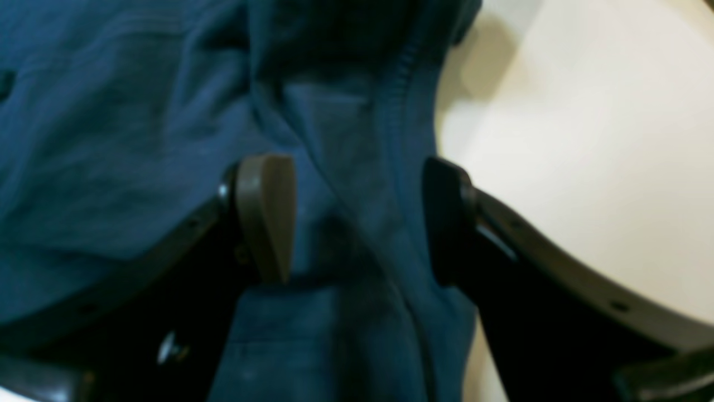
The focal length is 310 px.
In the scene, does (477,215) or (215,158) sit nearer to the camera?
(477,215)

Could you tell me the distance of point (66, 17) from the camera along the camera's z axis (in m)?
0.153

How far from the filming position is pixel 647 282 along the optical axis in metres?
0.182

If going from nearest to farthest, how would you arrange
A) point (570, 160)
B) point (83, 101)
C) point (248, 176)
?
point (248, 176)
point (83, 101)
point (570, 160)

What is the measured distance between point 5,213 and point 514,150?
0.840 ft

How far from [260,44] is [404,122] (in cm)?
8.2

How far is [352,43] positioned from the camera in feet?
0.504

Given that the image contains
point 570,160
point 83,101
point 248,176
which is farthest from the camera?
point 570,160

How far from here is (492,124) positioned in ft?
0.612

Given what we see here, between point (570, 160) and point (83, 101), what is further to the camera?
point (570, 160)

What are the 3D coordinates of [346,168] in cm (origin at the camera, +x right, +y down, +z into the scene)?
(-0.6, -1.7, 15.8)

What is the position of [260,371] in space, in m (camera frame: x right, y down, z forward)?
(-0.043, 0.074, 0.134)

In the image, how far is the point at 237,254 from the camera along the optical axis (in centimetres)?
8.7

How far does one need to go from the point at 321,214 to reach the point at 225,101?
77 millimetres

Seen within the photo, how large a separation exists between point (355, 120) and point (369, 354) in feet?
0.378

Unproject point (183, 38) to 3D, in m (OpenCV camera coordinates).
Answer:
(-0.091, -0.085, 0.158)

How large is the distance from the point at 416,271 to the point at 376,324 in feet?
0.107

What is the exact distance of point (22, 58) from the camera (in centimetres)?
14.8

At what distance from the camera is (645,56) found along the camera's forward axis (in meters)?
0.220

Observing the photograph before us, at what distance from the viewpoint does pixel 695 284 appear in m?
0.188

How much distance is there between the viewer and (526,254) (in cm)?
6.6

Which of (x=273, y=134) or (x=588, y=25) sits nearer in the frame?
(x=273, y=134)

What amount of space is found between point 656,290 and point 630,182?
0.067 m
